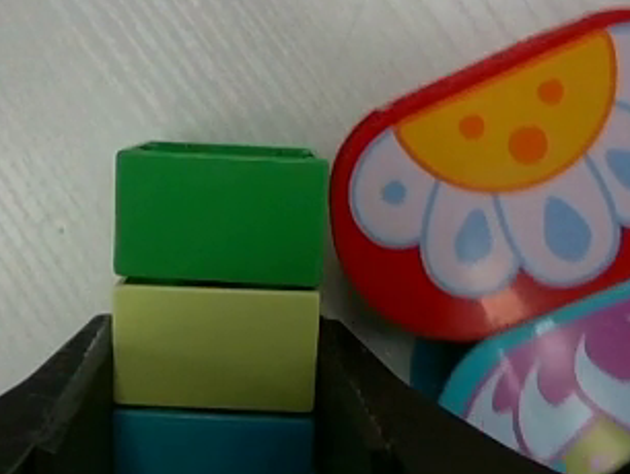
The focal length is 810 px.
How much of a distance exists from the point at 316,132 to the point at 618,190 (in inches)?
2.14

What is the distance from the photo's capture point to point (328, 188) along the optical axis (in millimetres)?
120

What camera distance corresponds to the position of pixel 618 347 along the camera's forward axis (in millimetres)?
127

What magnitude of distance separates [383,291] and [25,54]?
0.273 feet

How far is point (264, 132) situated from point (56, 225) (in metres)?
0.045

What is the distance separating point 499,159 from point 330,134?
0.130ft

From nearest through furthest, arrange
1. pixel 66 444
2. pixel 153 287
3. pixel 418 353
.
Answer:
pixel 66 444, pixel 153 287, pixel 418 353

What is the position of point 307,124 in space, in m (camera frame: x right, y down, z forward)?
(-0.002, -0.021, 0.153)

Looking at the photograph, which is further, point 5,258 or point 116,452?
point 5,258

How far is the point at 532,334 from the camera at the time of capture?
126 mm

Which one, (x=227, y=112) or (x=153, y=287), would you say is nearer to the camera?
(x=153, y=287)

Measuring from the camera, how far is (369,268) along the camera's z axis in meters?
0.126

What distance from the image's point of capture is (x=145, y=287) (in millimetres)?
121

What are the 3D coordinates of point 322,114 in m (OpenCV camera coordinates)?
(0.001, -0.023, 0.153)

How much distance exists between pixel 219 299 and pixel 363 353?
2.3 centimetres

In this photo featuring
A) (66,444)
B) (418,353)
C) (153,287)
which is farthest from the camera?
(418,353)

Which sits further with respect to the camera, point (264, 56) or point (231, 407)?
point (264, 56)

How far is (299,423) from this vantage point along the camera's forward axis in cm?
12.5

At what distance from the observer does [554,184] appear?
0.123 meters

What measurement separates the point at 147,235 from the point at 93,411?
0.027m

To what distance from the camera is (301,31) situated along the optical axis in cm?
15.1

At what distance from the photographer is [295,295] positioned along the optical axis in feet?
0.401

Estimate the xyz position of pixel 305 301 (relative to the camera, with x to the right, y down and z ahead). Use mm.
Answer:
(-2, 10, 122)
